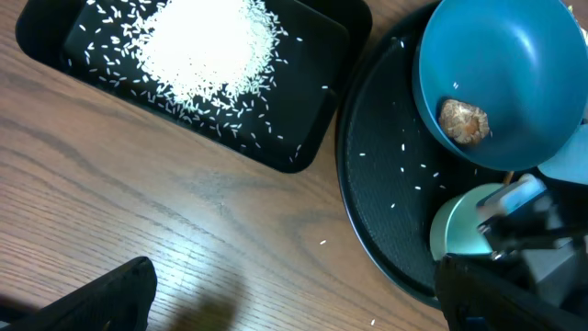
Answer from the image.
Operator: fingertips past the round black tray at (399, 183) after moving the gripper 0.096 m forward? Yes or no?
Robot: No.
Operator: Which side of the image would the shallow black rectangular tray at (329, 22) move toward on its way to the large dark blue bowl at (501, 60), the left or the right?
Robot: Right.
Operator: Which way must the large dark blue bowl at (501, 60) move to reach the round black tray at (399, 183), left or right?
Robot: Left.
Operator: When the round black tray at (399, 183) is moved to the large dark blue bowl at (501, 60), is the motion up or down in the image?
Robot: Up.
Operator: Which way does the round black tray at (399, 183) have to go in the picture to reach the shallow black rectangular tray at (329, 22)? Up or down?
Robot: Up.
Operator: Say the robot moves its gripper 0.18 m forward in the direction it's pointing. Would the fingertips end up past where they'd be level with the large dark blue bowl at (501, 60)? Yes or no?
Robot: No.
